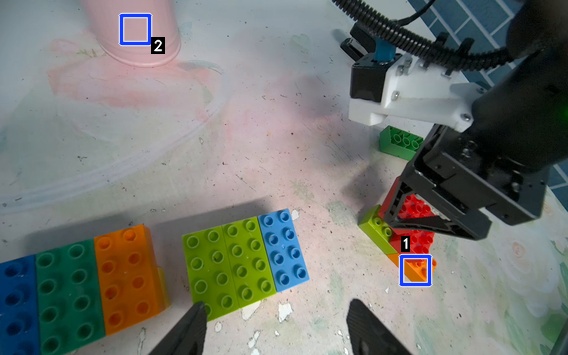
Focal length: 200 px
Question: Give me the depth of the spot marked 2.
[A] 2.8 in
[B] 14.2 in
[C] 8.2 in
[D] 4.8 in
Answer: [C] 8.2 in

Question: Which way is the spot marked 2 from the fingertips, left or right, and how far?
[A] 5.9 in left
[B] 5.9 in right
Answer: [A] 5.9 in left

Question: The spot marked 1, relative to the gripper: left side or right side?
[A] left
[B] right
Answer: [B] right

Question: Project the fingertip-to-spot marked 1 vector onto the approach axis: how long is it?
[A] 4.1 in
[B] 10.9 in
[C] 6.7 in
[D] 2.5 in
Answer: [A] 4.1 in

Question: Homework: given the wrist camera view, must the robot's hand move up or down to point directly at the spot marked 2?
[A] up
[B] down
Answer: [A] up

